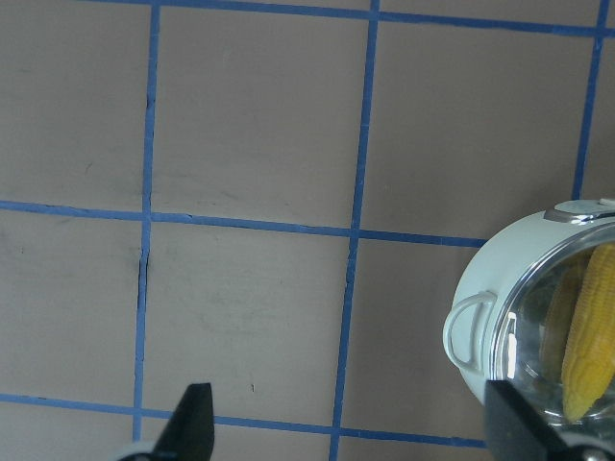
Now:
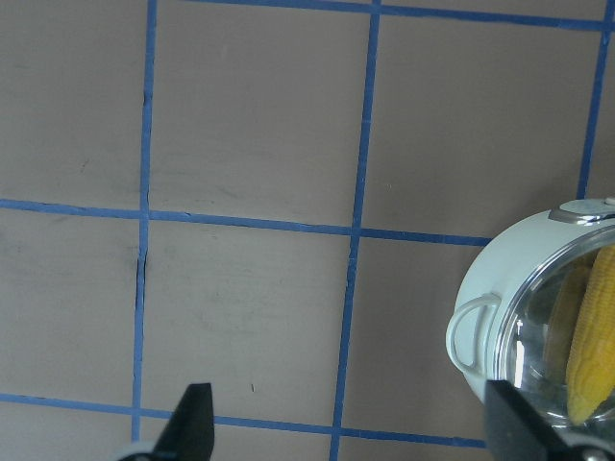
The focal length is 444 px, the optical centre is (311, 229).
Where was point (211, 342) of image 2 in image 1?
[212, 342]
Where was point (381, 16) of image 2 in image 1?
[380, 23]
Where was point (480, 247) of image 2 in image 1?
[477, 248]
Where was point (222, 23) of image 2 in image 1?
[224, 29]
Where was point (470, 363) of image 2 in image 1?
[467, 360]
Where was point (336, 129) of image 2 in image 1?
[335, 132]
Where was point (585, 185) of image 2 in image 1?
[580, 187]
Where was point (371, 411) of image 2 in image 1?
[370, 411]
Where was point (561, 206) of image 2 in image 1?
[556, 207]
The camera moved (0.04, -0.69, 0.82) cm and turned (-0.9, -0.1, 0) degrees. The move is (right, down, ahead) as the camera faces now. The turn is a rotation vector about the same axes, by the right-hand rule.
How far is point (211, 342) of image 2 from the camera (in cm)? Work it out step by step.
In image 1: (212, 342)
Lens distortion: small
Corrected for the turn = (212, 342) rotated by (0.9, 0.1, 0) degrees = (213, 335)
Parallax in y = 335 − 342 = -7 px, too small to triangulate
Depth by eye ≈ 52.0 cm
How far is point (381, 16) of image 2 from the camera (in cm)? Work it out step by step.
In image 1: (380, 23)
Lens distortion: small
Corrected for the turn = (380, 23) rotated by (0.9, 0.1, 0) degrees = (381, 14)
Parallax in y = 14 − 16 = -2 px, too small to triangulate
Depth by eye ≈ 47.1 cm
